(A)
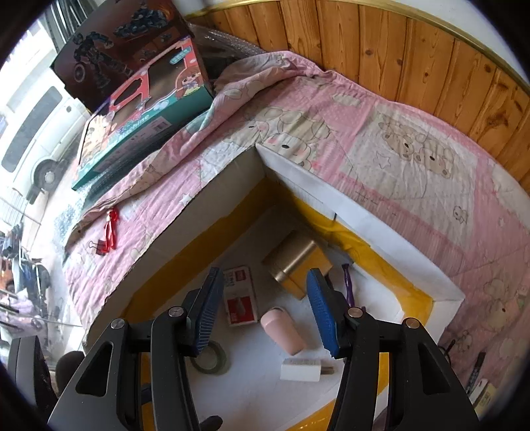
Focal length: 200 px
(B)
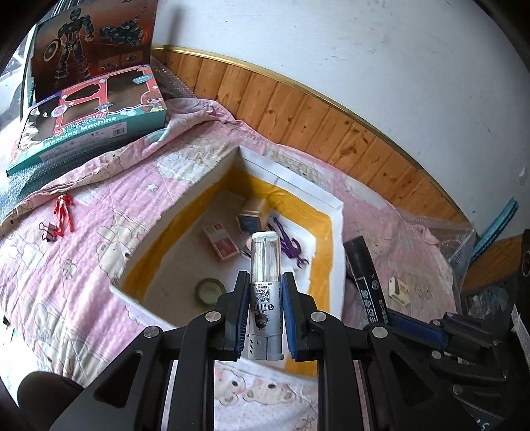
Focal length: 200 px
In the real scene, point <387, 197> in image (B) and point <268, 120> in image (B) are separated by 55 centimetres, point to point.
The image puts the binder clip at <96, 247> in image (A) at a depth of 34 centimetres.
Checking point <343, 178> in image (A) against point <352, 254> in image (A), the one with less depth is point <352, 254> in image (A).
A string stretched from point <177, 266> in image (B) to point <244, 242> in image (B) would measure 13 centimetres.
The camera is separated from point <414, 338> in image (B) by 7 centimetres.
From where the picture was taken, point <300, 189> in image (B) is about 37 centimetres away.
